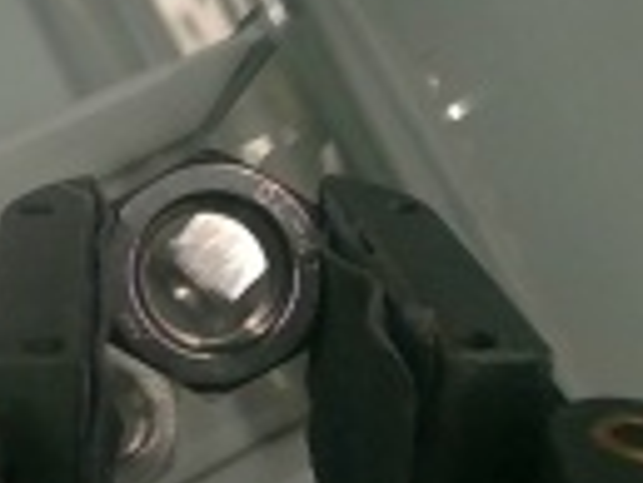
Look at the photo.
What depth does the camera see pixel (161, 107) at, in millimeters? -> It's 137 millimeters away.
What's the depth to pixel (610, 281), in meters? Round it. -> I'd estimate 0.17 meters.
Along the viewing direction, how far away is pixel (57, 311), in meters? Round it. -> Its depth is about 0.08 meters.
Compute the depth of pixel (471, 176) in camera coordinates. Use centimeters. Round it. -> Close to 17 centimeters.
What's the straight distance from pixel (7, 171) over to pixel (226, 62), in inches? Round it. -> I get 1 inch.
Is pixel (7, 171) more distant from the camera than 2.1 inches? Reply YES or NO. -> YES.
